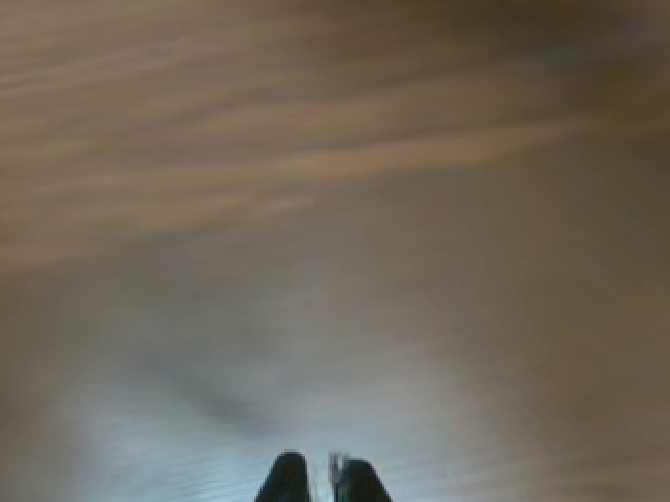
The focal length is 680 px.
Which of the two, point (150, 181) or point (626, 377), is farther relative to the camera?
point (626, 377)

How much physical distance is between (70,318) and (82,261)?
0.03 meters

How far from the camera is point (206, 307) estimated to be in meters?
0.33

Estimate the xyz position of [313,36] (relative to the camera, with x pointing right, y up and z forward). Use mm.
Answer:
(-11, 103, 335)

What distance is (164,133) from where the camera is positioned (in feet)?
1.07

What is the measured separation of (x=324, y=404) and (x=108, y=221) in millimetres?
137

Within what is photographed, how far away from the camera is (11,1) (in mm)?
319

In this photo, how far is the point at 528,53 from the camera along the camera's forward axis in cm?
34.6

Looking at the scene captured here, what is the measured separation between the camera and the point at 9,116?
0.32 m

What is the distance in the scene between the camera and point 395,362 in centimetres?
33.6

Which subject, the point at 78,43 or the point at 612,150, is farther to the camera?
the point at 612,150

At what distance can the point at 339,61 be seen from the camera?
336 millimetres

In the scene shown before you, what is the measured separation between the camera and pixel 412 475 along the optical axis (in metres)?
0.34

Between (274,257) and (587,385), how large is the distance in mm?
170

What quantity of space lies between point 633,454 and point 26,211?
0.32 metres

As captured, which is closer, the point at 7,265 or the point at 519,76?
the point at 7,265

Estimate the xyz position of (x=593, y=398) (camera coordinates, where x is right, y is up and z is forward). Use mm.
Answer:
(130, -75, 346)

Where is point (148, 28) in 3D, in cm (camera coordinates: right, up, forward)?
(-8.9, 10.6, 32.6)

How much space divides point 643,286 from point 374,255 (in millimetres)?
138

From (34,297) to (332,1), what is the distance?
0.20 m

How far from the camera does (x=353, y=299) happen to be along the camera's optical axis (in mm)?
334
